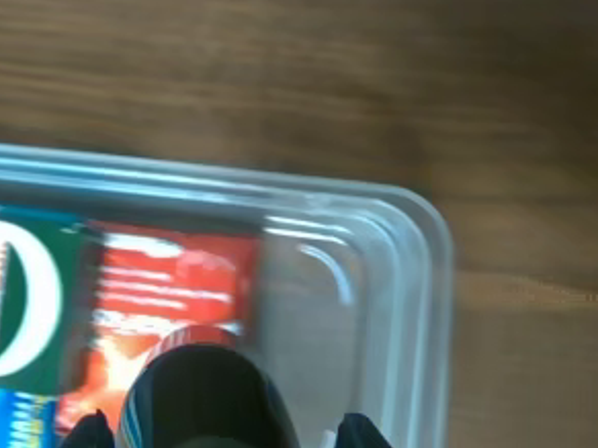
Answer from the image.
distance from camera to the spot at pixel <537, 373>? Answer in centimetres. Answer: 29.1 cm.
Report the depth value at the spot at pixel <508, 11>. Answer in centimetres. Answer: 30.3 cm.
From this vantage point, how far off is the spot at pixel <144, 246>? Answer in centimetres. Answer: 25.1 cm.
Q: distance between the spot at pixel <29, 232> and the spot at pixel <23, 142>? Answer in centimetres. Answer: 8.2 cm.
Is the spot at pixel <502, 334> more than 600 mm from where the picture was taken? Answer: No.
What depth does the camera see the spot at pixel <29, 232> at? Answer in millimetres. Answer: 229 mm.
